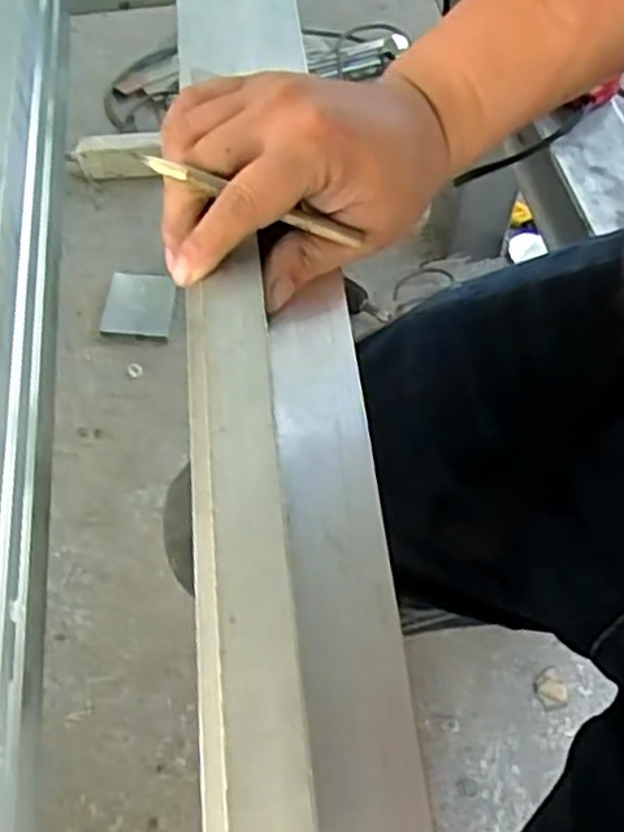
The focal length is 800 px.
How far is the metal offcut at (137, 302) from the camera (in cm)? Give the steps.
Opposite edges: (103, 307), (174, 307)
Physical size ≈ 8.7 cm
Size in pixels = 174 - 103 = 71 px
Depth = focal length × physical size / size in pixels = 800 × 8.7 / 71 = 98.0 cm
